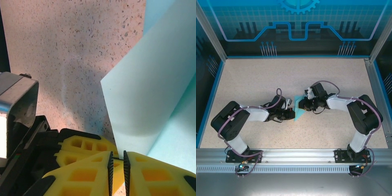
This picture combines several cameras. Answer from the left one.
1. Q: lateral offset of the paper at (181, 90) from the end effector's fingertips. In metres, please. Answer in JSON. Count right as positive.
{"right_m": 0.039}
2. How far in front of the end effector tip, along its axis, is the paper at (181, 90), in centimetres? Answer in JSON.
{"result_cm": 2.5}
